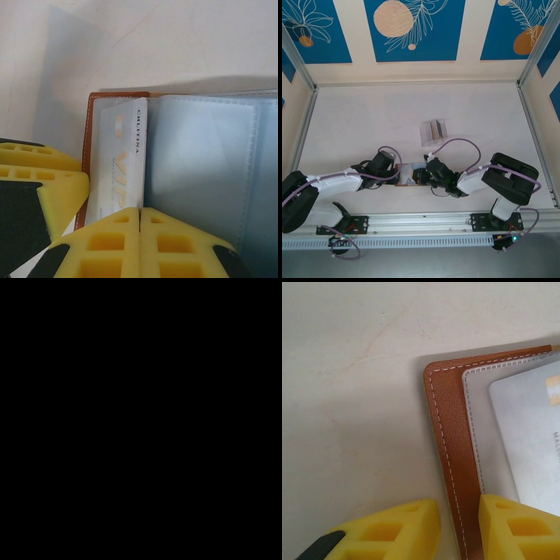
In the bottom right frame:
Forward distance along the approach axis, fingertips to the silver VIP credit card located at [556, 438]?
Approx. 1.2 centimetres.
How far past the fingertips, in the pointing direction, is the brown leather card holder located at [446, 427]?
That'd be 0.6 centimetres.
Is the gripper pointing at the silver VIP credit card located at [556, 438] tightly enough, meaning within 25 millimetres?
no
